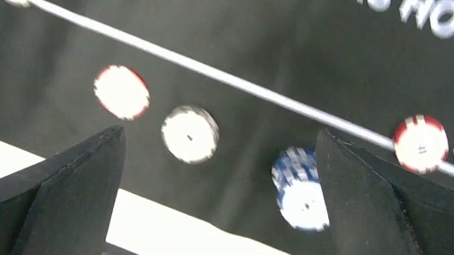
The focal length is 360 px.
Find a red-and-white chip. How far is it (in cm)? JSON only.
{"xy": [421, 141], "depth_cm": 27.9}
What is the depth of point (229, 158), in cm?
30.2
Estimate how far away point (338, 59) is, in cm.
27.4
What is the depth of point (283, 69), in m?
0.279
